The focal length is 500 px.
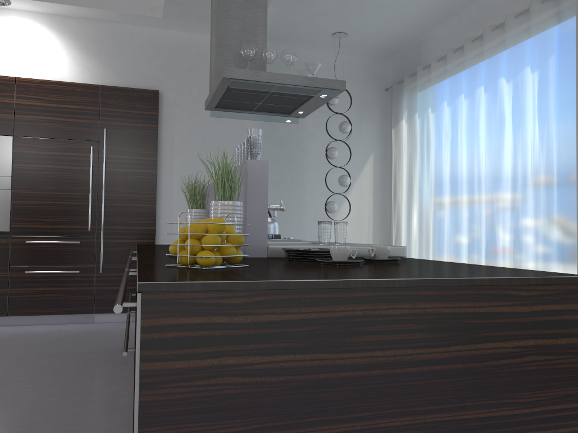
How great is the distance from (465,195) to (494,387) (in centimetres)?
434

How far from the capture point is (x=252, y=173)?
7.51 ft

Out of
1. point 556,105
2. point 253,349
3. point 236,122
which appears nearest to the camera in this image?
point 253,349

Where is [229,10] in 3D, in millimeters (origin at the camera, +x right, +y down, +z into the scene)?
(-445, -1538, 3742)

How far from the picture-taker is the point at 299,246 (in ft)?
7.70

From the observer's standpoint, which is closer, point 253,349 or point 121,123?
point 253,349

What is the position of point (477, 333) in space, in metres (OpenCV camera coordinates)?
(0.50, 0.31, 1.34)

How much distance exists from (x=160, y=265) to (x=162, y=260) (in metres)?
0.30

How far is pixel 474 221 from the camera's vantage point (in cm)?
531

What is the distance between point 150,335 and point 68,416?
6.17 ft

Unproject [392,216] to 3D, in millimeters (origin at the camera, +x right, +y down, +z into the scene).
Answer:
(1447, -4, 7033)

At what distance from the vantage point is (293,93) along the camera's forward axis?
12.6 feet

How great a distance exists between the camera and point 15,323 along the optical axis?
16.4 ft

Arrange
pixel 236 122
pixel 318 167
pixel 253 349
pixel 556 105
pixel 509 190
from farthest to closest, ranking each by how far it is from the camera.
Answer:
pixel 318 167, pixel 236 122, pixel 509 190, pixel 556 105, pixel 253 349

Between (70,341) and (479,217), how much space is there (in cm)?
415

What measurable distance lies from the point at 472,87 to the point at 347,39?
1.89 meters

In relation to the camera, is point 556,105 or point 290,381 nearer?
point 290,381

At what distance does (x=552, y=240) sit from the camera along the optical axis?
435 cm

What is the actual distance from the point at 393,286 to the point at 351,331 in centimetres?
16

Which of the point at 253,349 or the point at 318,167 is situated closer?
the point at 253,349

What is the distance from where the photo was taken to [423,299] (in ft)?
4.26

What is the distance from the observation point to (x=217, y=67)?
146 inches

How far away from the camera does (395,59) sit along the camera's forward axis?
7.18 meters
